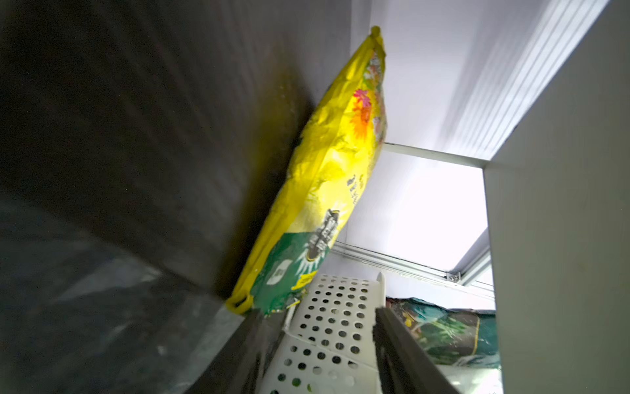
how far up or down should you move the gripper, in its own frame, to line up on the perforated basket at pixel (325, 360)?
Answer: 9.2 centimeters down.
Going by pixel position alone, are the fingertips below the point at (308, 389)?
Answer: No.
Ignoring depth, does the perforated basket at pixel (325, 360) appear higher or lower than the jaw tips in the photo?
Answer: Lower.
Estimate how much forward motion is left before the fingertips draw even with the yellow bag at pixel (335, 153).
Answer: 3.4 centimeters.
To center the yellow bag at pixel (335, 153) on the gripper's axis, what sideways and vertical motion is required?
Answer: 0.8 centimeters right / 5.9 centimeters up.
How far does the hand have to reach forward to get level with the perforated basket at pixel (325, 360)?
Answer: 3.4 centimeters.
